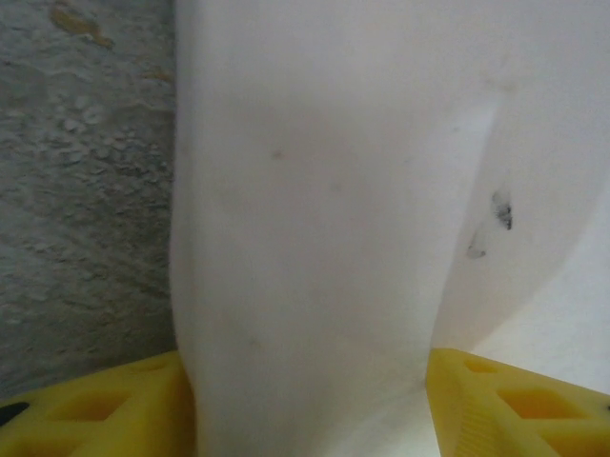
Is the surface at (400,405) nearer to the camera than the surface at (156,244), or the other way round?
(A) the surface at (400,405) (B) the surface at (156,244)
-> (B)
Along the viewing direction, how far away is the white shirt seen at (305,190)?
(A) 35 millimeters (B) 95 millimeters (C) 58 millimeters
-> (B)
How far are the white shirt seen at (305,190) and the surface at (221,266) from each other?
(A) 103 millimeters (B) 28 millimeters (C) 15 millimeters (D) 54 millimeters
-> (B)
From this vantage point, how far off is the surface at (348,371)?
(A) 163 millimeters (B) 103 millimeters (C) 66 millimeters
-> (B)
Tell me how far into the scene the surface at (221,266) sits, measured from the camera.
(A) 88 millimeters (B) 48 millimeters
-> (A)
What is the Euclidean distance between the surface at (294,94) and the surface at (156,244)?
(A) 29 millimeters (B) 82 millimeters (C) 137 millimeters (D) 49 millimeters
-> (D)
